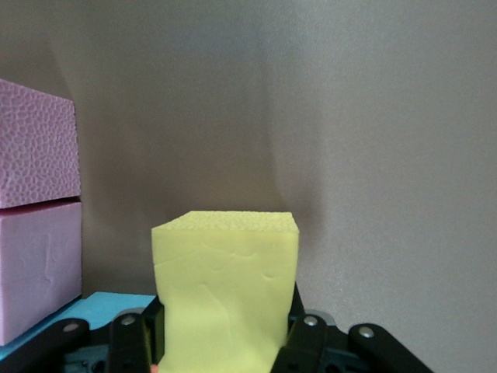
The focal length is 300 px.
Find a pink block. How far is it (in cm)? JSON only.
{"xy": [39, 144], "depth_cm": 16.1}
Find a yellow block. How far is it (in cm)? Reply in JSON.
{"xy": [225, 264], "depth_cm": 11.8}
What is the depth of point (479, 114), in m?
0.168
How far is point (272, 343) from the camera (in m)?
0.120
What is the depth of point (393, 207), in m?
0.177
